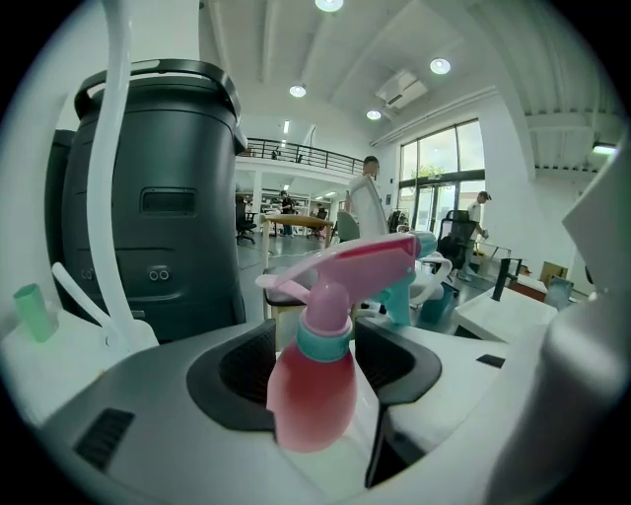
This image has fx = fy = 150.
Prompt: Could you figure out which of pixel 333,192 and pixel 396,289 is farther away?
1. pixel 396,289
2. pixel 333,192
Response: 2. pixel 333,192

Prompt: Distance of pixel 181,309 from camera < 59 centimetres?
1. No
2. Yes
Response: 2. Yes

Prompt: the camera and pixel 433,313 less than 50 centimetres apart?
1. No
2. Yes
Response: 1. No

Prompt: Hey, which is nearer the camera, pixel 428,281 or pixel 291,168?
1. pixel 428,281
2. pixel 291,168
Response: 1. pixel 428,281

Prompt: distance from camera to pixel 285,130?
1. 251.2 centimetres
2. 458.9 centimetres
Response: 2. 458.9 centimetres

